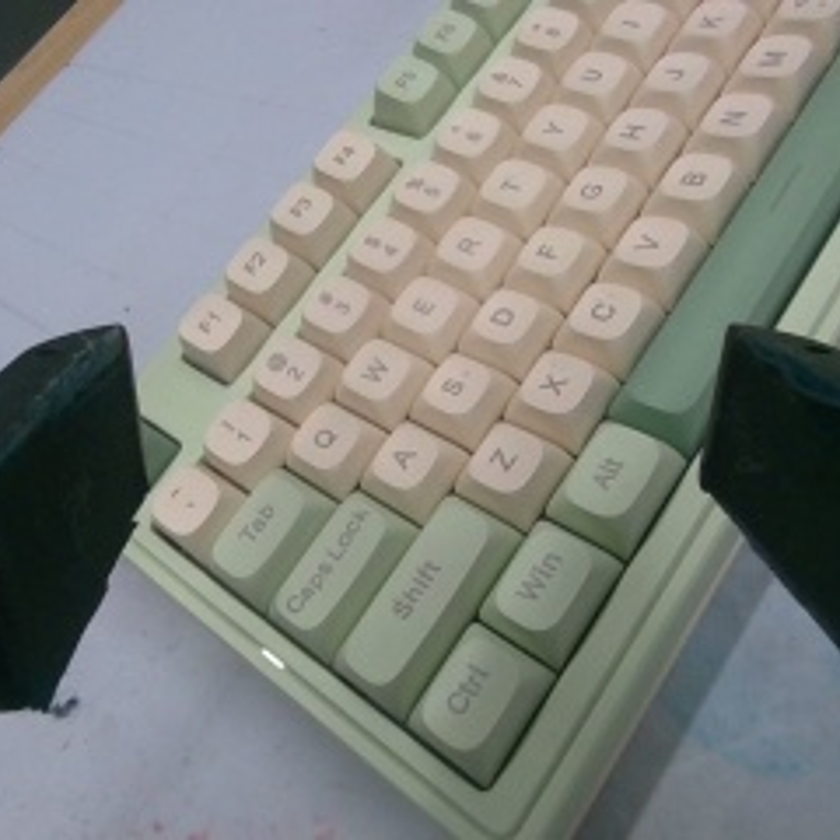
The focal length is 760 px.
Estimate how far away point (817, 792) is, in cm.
12.9
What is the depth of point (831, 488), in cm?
8.0
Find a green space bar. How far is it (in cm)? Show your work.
Position in the image: (757, 260)
Endpoints: (751, 197), (820, 239)
Apparent size = sqrt((820 - 751)^2 + (239 - 197)^2) = 81 px
True size: about 1.6 cm
Distance from the camera = focal length * true size / apparent size = 760 * 1.6 / 81 = 15.0 cm
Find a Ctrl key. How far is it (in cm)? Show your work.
Position in the image: (484, 691)
Endpoints: (445, 757), (517, 649)
Apparent size = sqrt((517 - 445)^2 + (757 - 649)^2) = 130 px
True size: about 2.2 cm
Distance from the camera = focal length * true size / apparent size = 760 * 2.2 / 130 = 12.9 cm
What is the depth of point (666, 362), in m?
0.147
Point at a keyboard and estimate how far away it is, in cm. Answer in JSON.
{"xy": [617, 176], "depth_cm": 17.1}
